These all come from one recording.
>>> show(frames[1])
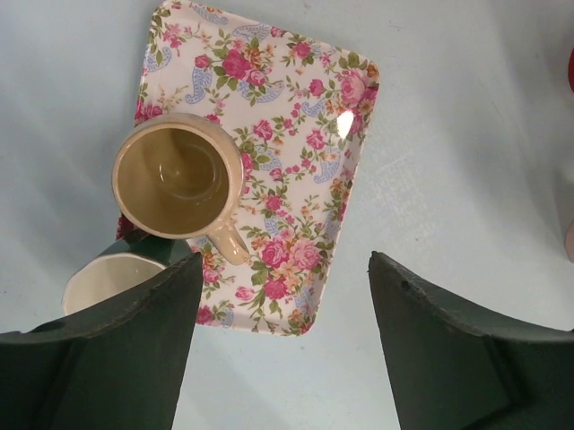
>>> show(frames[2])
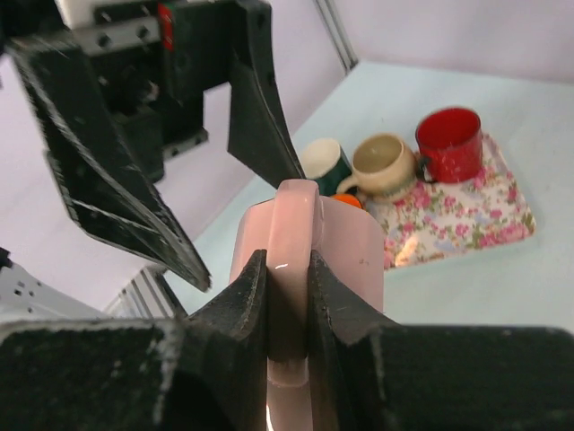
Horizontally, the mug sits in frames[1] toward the left.
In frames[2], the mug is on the right.
